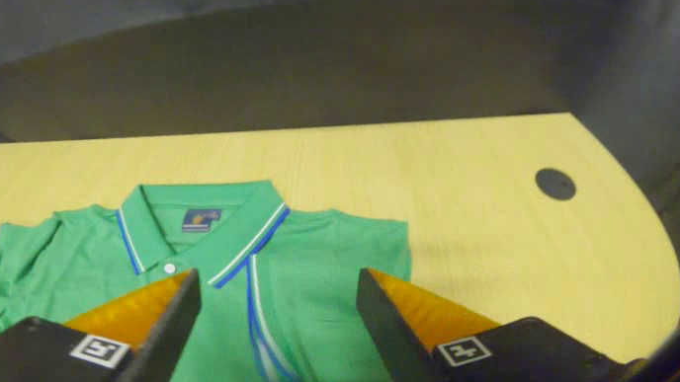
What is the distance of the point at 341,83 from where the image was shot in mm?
314

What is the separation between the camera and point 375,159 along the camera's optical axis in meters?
0.33

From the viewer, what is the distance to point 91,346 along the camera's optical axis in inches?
2.38

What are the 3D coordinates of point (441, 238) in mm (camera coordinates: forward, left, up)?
(251, -85, -47)

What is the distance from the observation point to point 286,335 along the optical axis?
188 millimetres

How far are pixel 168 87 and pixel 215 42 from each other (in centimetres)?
9.0

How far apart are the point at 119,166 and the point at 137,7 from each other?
0.22m

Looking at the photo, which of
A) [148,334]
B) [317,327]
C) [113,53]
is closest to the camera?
[148,334]

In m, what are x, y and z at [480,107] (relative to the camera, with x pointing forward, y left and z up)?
(0.354, -0.180, 0.108)

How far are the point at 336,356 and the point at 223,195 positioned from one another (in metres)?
0.20

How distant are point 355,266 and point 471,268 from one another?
0.09 meters

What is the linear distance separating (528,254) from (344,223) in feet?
0.56

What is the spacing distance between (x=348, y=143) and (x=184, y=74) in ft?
0.66

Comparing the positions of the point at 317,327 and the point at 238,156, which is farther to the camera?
the point at 238,156

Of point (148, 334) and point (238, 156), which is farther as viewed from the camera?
point (238, 156)

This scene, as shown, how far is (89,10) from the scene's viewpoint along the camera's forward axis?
0.649ft

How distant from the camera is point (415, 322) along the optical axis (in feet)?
0.36

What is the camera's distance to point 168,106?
1.049 feet

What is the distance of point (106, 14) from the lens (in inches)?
8.11

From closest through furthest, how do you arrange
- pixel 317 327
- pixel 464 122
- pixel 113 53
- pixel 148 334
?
1. pixel 148 334
2. pixel 317 327
3. pixel 113 53
4. pixel 464 122

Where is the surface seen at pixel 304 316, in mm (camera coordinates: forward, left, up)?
(198, 19, -97)

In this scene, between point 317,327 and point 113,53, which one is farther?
point 113,53

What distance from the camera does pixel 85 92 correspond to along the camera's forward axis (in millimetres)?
282
